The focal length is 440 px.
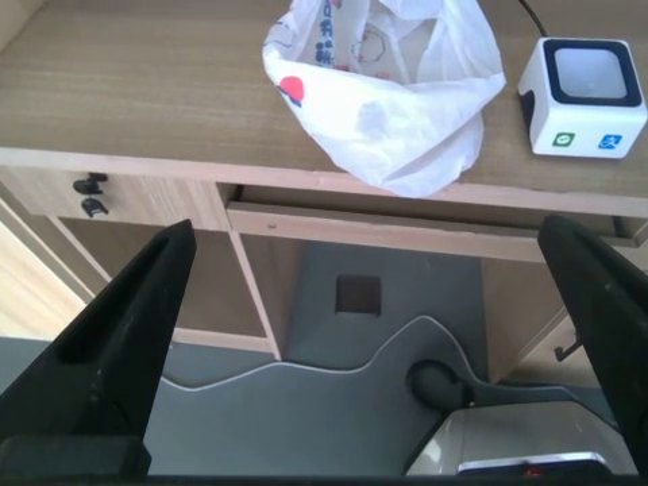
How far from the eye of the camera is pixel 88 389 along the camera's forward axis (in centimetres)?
7.7

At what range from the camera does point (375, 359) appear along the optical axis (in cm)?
105.6

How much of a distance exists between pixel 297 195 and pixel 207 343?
63.8 centimetres

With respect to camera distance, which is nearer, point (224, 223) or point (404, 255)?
point (224, 223)

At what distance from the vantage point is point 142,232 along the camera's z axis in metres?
0.884

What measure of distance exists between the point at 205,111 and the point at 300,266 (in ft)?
2.326

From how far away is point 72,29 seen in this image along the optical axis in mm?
616

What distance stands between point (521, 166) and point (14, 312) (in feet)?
3.171

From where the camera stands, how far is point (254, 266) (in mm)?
727

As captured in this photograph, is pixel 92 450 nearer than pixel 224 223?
Yes

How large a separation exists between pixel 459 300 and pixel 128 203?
33.31 inches

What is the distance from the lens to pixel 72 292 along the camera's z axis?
78.3 cm

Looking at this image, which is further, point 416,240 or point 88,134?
point 416,240

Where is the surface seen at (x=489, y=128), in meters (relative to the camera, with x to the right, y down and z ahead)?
(0.182, -0.125, 0.490)

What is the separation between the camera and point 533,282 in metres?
0.808

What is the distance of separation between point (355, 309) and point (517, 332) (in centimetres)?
40.0

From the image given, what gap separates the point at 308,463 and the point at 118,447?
0.974 metres

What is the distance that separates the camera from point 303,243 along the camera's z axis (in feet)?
3.939

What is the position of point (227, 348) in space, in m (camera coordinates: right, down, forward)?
(-0.236, 0.261, 1.087)

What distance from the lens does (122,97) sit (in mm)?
531

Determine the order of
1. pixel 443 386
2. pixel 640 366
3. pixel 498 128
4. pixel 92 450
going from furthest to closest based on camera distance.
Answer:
pixel 443 386 → pixel 498 128 → pixel 640 366 → pixel 92 450

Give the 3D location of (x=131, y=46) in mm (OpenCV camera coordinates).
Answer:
(-254, -259, 590)

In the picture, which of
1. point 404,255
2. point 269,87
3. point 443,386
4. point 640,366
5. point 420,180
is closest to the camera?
point 640,366
